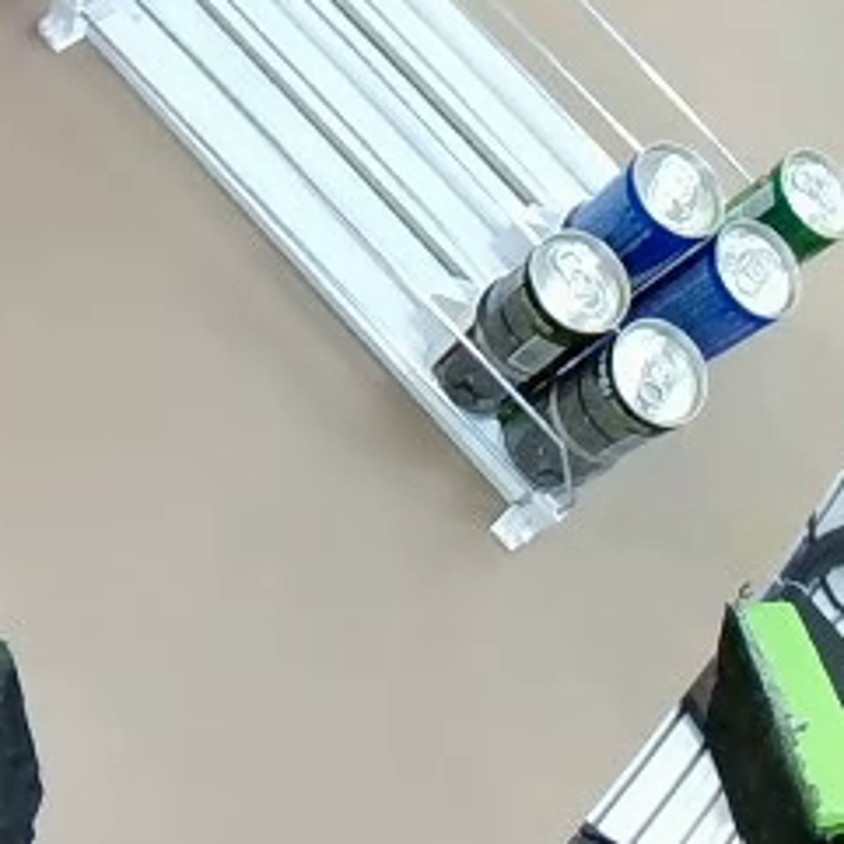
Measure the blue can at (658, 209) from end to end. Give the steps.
Physical span ≈ 6.3 cm
Opposite edges: (613, 250), (708, 166)
Span in the image = √((708 − 613)² + (250 − 166)²) = 127 px
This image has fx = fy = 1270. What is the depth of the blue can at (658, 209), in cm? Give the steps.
Depth = focal length × physical span ÷ span in the image = 1270 × 6.3 ÷ 127 = 63.0 cm
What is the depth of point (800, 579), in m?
0.857
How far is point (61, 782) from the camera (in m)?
0.530
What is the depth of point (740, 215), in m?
0.646
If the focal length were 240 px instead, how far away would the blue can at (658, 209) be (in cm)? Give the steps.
Depth = focal length × physical span ÷ span in the image = 240 × 6.3 ÷ 127 = 11.9 cm
